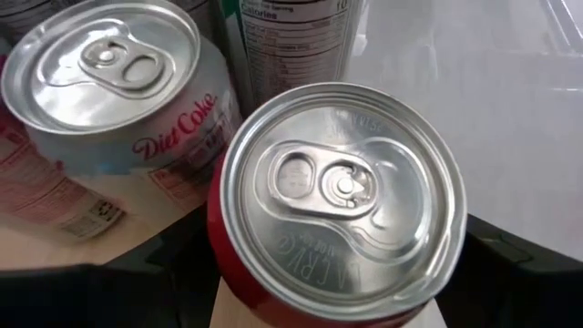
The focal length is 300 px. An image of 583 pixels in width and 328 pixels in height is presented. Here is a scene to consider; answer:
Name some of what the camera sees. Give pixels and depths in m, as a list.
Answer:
- red can (342, 195): 0.070 m
- Diet Coke can (101, 91): 0.081 m

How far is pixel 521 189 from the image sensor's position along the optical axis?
248 millimetres

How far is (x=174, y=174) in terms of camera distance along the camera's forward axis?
0.306 ft

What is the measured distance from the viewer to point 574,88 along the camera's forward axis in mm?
300

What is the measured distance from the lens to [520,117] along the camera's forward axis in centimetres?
28.3

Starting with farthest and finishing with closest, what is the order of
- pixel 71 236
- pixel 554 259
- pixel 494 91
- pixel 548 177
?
pixel 494 91
pixel 548 177
pixel 71 236
pixel 554 259

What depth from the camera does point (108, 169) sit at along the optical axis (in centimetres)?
8.2

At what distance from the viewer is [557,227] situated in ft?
0.765

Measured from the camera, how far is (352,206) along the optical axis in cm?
6.9

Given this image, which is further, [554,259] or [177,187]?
[177,187]

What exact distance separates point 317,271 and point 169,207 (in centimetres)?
6.5

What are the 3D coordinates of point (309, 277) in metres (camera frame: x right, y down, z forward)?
(0.004, 0.024, 0.063)

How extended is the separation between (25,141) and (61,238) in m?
0.071

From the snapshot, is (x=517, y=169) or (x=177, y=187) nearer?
(x=177, y=187)

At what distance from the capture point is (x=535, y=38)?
13.18 inches

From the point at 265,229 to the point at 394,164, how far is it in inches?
1.39

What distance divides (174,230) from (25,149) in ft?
0.257

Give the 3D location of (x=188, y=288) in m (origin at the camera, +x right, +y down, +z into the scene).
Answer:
(-0.024, 0.029, 0.070)
